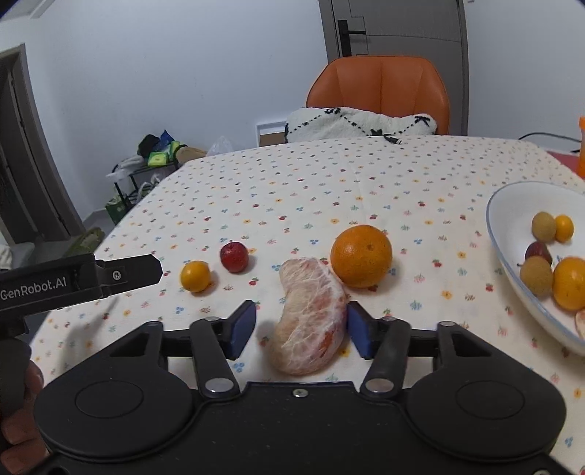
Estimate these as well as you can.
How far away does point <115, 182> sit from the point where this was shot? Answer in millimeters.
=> Its depth is about 1685 millimeters.
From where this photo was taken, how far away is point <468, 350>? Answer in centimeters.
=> Roughly 7.1 centimeters from the viewpoint.
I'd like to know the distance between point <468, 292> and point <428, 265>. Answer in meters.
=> approx 0.040 meters
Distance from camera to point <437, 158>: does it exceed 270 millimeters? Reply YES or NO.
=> YES.
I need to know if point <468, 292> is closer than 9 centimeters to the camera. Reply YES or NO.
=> NO.
